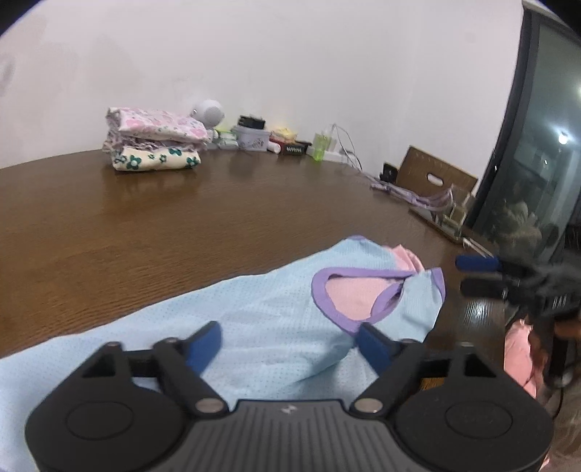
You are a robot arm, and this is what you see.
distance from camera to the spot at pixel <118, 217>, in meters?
about 0.253 meters
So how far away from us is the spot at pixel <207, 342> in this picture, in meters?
about 0.121 meters
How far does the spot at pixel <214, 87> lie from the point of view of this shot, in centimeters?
about 60.3 centimeters
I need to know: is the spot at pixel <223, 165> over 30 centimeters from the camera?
yes
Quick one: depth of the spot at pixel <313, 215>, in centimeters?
about 39.4 centimeters
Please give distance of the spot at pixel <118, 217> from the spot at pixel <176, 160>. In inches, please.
about 7.9 inches
